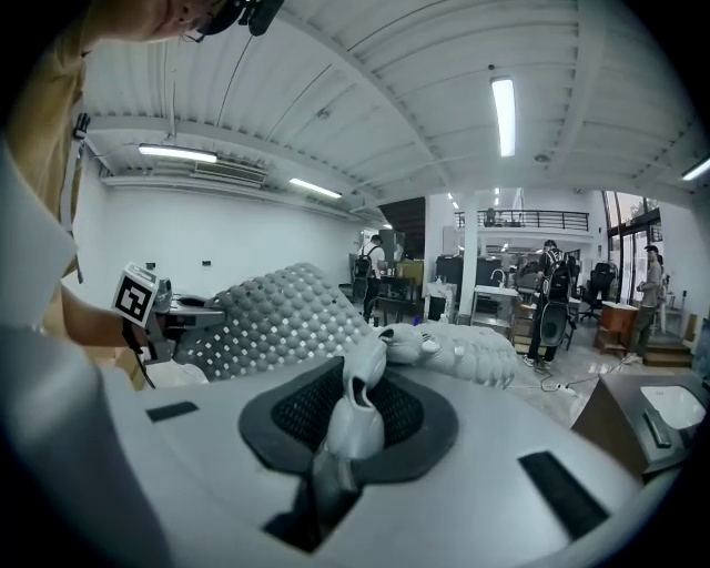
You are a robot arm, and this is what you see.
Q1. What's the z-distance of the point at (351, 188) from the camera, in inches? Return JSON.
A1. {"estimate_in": 128.6}

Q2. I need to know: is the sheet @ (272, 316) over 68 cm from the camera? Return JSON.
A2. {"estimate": false}

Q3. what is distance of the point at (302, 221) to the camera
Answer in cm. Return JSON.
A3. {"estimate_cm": 414.3}

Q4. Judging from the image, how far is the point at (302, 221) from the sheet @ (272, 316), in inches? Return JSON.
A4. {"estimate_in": 170.1}

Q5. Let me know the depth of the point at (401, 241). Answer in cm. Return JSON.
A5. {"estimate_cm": 392.6}

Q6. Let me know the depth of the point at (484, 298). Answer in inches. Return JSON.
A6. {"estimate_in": 95.9}

